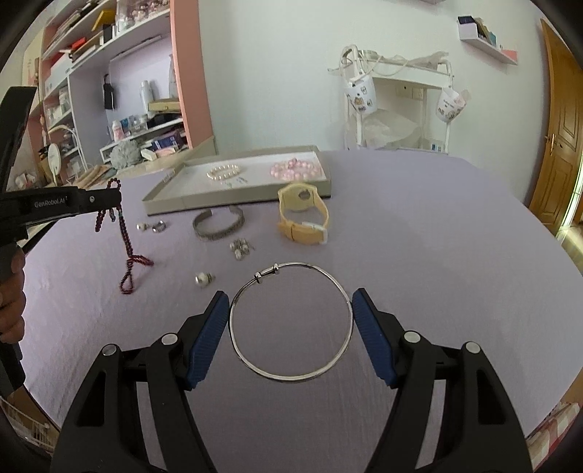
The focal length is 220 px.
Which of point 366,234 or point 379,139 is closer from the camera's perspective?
point 366,234

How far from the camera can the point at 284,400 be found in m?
0.116

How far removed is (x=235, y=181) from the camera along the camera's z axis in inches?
15.02

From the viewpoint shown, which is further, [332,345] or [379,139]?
[379,139]

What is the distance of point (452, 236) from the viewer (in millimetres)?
226

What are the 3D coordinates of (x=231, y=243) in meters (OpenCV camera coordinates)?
(-0.065, 0.008, 0.238)

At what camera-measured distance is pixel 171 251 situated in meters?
0.241

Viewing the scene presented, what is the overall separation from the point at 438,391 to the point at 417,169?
1.361 ft

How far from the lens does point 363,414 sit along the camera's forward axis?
101mm

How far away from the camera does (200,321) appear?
0.086 metres

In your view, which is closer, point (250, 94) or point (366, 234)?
point (366, 234)

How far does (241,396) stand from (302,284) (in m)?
0.107

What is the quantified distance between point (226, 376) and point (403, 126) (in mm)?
751

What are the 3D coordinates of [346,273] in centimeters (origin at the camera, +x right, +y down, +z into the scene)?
(5.1, 3.3, 20.0)

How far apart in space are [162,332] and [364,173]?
0.381m

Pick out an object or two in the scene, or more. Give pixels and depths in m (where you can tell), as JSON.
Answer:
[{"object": "pearl stud", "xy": [203, 279], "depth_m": 0.194}, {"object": "dark red bead necklace", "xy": [125, 233]}, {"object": "ring", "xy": [159, 226]}, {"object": "silver cuff", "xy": [219, 226], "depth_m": 0.276}, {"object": "thin silver bangle", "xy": [292, 322]}, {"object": "purple tablecloth", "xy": [437, 255], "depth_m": 0.205}]

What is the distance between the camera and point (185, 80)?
0.590m

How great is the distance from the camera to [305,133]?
0.920m
